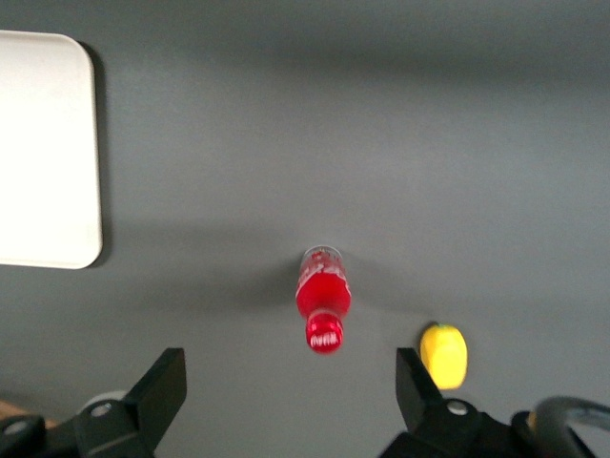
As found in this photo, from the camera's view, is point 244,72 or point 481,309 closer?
point 244,72

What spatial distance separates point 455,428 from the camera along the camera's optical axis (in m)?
0.087

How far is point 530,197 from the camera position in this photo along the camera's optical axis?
0.427m

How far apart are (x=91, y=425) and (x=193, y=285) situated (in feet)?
1.225

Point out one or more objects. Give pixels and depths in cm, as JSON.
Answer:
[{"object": "bottle", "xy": [324, 294], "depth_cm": 30.8}]

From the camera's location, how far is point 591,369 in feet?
1.542

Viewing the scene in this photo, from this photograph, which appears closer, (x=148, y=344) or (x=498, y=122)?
(x=498, y=122)

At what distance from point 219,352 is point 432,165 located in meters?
0.351

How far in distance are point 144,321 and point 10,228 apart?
195 mm

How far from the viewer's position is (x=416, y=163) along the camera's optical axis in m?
0.421

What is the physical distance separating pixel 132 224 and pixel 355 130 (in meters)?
0.287

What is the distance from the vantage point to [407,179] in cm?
42.5

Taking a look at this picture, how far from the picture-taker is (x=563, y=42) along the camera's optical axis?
0.393 meters

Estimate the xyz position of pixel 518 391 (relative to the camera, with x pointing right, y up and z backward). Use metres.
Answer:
(0.275, -0.213, -0.478)

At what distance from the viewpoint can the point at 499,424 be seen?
9.5 centimetres

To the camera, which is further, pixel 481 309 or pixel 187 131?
pixel 481 309

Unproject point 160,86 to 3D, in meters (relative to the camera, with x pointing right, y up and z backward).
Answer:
(-0.167, 0.160, -0.408)

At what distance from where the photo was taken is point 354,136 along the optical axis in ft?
1.365
